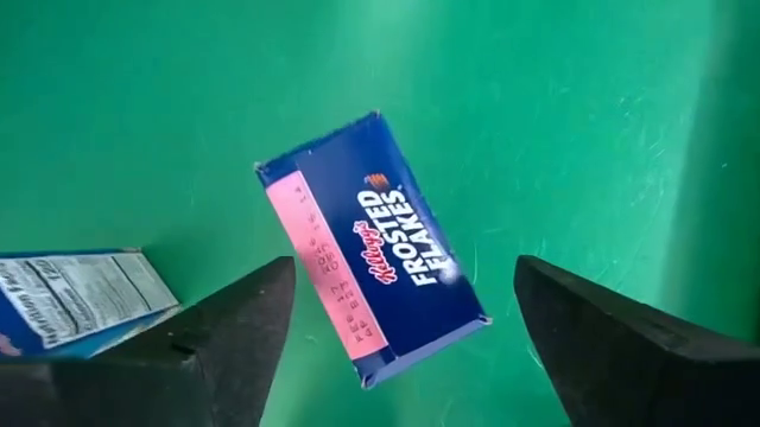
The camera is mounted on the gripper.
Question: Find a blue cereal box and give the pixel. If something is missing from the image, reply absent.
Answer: (374, 249)

